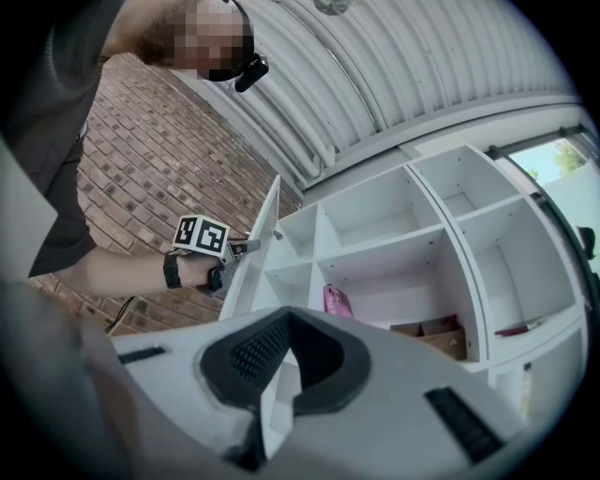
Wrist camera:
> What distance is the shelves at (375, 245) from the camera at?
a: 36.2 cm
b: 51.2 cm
a
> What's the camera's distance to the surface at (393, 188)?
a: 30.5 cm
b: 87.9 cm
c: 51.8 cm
c
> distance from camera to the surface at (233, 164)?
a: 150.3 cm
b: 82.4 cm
b
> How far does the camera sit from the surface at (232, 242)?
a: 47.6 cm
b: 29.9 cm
b
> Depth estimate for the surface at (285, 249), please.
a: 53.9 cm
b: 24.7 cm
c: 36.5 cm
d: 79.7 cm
d
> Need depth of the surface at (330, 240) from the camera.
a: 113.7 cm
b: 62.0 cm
b
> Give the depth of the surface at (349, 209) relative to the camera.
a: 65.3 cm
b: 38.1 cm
a
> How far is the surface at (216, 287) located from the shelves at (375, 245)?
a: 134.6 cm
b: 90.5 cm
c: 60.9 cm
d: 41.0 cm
d
